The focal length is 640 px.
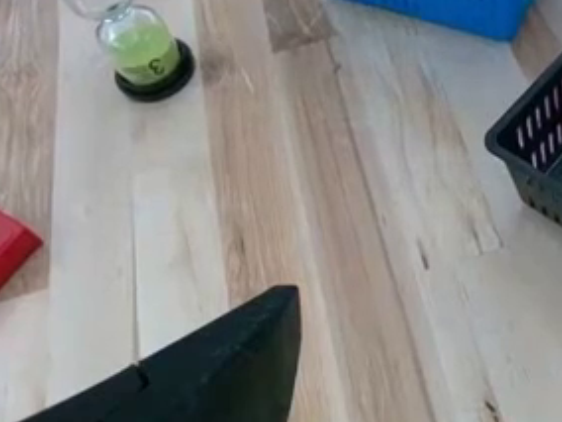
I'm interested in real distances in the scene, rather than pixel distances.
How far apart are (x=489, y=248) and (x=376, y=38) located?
0.15 meters

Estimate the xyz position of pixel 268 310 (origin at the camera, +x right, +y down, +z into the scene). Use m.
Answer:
(-0.001, 0.015, 0.098)

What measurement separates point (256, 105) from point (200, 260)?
0.10 metres

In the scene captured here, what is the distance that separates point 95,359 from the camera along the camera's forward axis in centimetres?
31.9

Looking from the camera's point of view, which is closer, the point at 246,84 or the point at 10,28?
the point at 246,84

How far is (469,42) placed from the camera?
0.35 metres

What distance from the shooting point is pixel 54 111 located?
41.2 cm

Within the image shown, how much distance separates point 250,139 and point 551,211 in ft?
0.55

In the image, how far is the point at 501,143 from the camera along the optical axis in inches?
10.18

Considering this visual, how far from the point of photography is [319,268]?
0.31 meters

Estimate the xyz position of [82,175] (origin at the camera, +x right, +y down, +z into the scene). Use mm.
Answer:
(-105, -19, 380)

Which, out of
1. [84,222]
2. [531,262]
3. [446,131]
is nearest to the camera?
[531,262]

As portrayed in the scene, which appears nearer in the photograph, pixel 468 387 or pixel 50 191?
pixel 468 387

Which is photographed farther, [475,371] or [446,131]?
[446,131]

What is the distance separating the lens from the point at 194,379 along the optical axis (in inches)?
2.96

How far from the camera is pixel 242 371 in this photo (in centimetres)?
8.4

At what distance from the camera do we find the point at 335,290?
0.30 metres

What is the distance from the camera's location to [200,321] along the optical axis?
31.4 cm

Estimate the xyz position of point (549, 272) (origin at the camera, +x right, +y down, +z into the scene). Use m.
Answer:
(0.121, 0.028, 0.274)

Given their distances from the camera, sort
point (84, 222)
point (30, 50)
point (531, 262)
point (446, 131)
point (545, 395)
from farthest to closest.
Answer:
point (30, 50) → point (84, 222) → point (446, 131) → point (531, 262) → point (545, 395)

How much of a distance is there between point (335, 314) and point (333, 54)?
16.0 centimetres

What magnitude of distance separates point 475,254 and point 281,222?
0.10 m

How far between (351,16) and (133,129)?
142 mm
